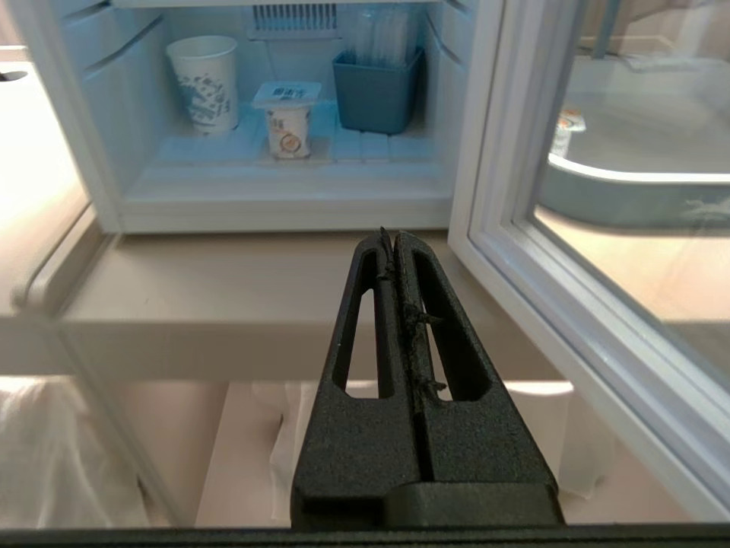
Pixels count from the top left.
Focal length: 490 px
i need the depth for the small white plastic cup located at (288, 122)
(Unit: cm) around 48.4 centimetres
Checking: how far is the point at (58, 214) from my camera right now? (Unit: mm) around 536 millimetres
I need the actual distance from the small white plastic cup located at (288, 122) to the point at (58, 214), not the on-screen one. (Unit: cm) around 28.0 centimetres
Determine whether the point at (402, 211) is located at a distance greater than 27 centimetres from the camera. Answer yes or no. yes
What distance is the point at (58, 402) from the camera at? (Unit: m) around 0.706 metres
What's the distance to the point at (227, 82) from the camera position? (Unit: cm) around 52.8 centimetres
